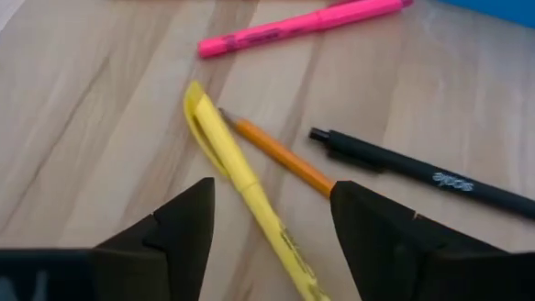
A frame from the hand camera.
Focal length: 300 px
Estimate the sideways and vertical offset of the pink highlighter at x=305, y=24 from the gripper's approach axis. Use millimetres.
26 mm right and 57 mm up
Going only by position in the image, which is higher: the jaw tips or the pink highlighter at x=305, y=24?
the pink highlighter at x=305, y=24
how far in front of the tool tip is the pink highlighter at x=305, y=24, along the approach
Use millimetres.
95 mm
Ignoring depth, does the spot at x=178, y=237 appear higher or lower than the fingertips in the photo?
lower
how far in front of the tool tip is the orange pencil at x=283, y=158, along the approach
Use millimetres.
42 mm
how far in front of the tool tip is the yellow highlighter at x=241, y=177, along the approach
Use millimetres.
32 mm
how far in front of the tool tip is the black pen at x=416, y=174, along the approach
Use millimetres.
38 mm
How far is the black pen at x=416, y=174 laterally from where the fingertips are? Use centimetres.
7.7 cm right
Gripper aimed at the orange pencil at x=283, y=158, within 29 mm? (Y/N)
Y
